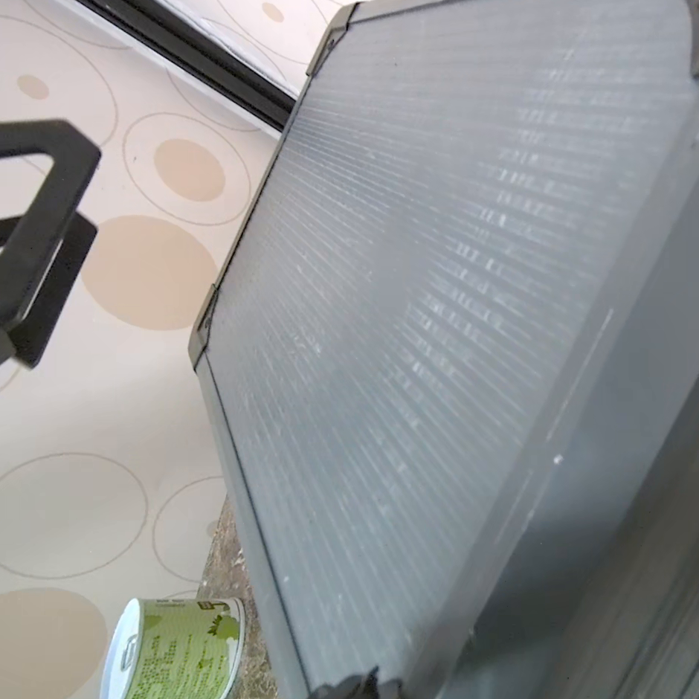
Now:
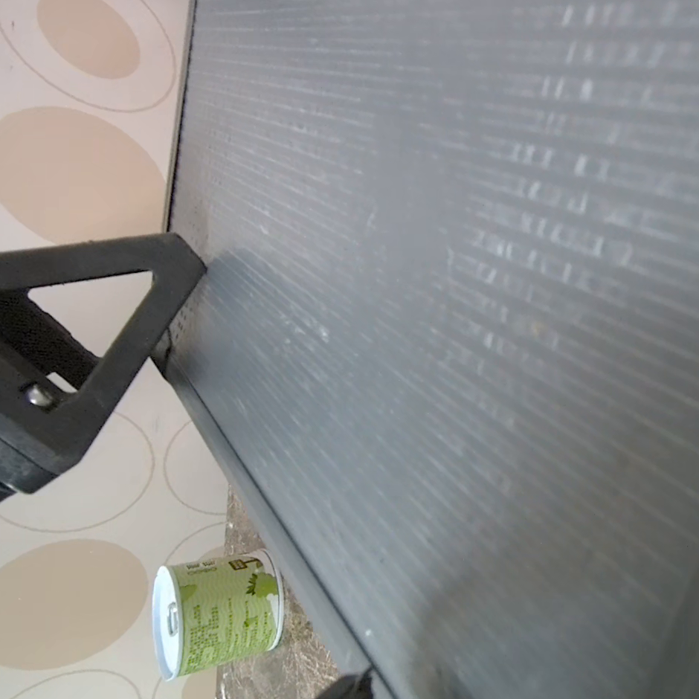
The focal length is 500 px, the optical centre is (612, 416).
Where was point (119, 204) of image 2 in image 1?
[177, 289]
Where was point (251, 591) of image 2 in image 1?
[213, 631]
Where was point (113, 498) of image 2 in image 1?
[98, 550]
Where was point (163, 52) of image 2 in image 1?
[242, 187]
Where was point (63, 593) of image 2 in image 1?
[20, 644]
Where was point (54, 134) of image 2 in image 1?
[141, 236]
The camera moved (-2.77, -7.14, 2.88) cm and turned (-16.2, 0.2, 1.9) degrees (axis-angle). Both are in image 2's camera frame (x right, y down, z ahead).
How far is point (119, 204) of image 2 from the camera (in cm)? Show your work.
Same point in image 1: (177, 289)
Lens distortion: small, but non-square pixels can throw off triangulation
Depth by eye ≈ 43.6 cm
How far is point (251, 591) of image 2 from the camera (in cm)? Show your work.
Same point in image 1: (213, 631)
Lens distortion: small, but non-square pixels can throw off triangulation
Depth by eye ≈ 37.3 cm
